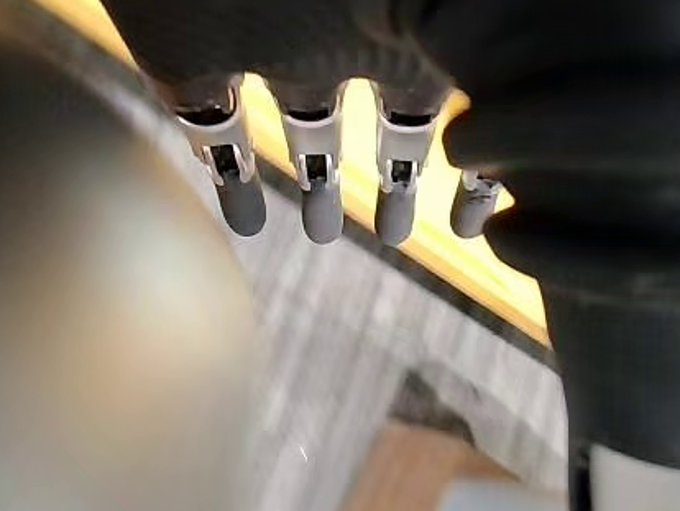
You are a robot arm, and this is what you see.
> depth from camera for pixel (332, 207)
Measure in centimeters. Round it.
Approximately 18 centimeters
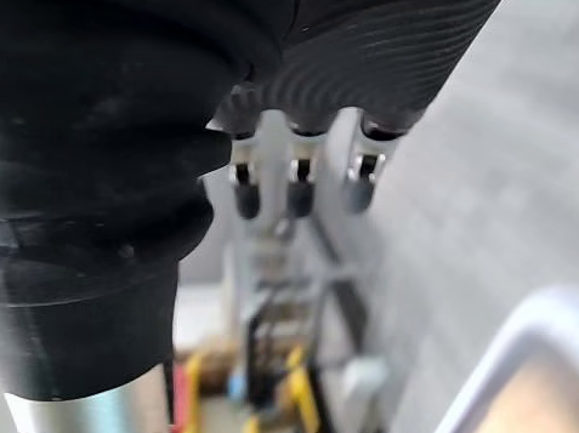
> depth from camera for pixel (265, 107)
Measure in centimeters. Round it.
Approximately 10 centimeters
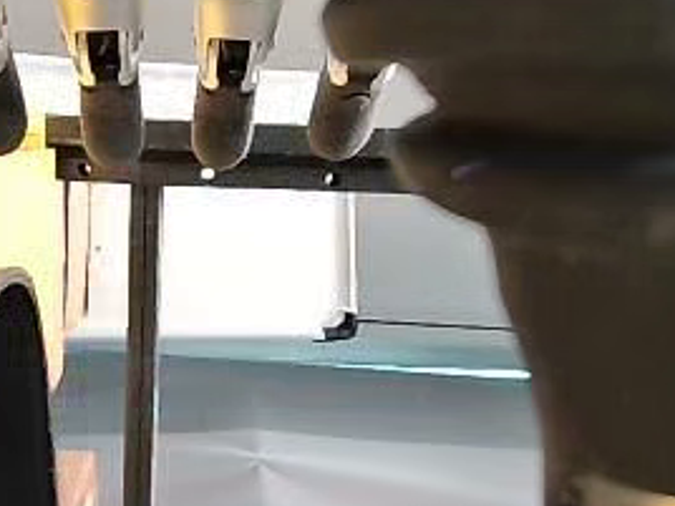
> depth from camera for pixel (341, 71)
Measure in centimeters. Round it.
Approximately 16 centimeters
